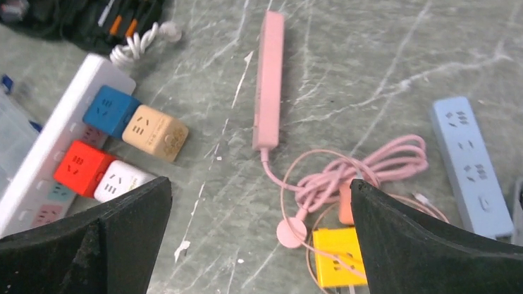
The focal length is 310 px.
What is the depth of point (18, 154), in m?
0.43
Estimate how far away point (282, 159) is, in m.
0.43
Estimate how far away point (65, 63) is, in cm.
51.8
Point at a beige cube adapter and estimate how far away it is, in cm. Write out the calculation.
Pixel: (156, 132)
Edge pixels: (130, 120), (181, 145)
Size in the image = √((181 − 130)² + (145 − 120)²) = 57 px
True size ≈ 7.5 cm
Depth = focal length × true size / size in the image = 310 × 7.5 / 57 = 40.8 cm
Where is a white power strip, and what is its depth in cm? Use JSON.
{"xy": [36, 201], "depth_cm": 39.4}
